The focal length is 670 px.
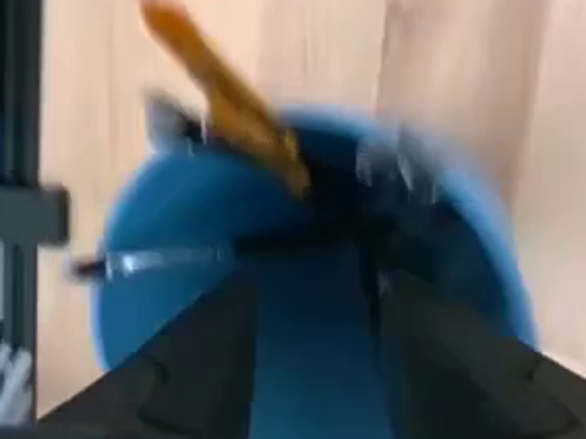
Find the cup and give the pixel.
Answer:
[311, 303]

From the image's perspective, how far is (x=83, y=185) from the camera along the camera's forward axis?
0.937 ft

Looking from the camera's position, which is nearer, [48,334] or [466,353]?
[466,353]

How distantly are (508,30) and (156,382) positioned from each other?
0.183 meters

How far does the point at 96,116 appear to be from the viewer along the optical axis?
10.90 inches

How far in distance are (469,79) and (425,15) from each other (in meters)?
0.026

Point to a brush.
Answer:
[218, 96]

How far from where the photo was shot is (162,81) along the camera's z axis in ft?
0.860

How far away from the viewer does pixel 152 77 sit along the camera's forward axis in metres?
0.264

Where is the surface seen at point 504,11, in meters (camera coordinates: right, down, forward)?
(0.067, -0.066, 0.212)

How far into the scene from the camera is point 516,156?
219 millimetres

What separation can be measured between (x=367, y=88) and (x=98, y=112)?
116mm

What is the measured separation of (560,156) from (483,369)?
0.524 ft

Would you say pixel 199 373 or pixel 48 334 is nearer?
pixel 199 373

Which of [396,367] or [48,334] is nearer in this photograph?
[396,367]

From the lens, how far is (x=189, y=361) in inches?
2.81

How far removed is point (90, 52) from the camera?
27.2 cm

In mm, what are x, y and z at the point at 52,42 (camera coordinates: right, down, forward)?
(-103, -76, 278)

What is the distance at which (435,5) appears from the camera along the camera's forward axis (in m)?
0.219
